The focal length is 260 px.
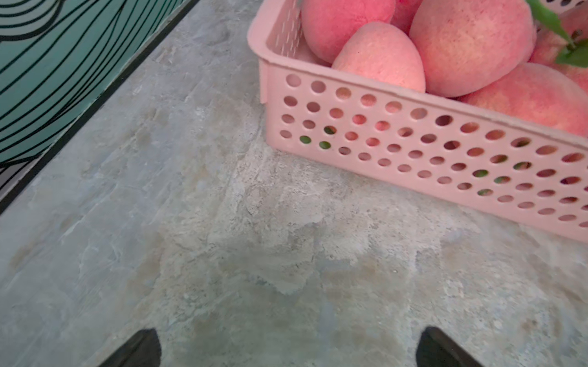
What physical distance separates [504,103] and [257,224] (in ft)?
0.61

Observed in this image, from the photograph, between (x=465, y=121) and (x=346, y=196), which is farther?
(x=346, y=196)

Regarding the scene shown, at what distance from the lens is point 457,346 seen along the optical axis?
8.1 cm

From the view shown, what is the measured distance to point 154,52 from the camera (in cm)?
25.3

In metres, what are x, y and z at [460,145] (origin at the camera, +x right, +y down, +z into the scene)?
(0.104, -0.022, 0.169)

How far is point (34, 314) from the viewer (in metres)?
0.14

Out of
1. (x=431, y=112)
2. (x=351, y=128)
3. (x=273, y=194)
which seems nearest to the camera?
(x=431, y=112)

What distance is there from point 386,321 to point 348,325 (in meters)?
0.03

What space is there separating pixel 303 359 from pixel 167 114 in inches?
7.90

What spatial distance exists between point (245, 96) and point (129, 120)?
98 mm

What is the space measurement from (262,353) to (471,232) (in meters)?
0.17

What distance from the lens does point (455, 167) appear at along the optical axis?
0.19m

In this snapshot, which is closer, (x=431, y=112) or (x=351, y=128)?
(x=431, y=112)

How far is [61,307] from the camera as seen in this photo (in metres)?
0.15

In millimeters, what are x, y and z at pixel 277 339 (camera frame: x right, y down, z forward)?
(-10, 87, 155)

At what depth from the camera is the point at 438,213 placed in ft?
0.69

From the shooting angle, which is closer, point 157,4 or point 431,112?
point 431,112

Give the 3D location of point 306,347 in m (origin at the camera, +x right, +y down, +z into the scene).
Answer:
(0.007, 0.091, 0.155)

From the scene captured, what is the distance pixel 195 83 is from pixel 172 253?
14.9cm

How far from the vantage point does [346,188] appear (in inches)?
8.29

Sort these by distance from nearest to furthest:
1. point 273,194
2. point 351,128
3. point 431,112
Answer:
point 431,112 → point 351,128 → point 273,194

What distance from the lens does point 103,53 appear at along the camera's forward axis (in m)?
0.27

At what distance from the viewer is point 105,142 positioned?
201mm
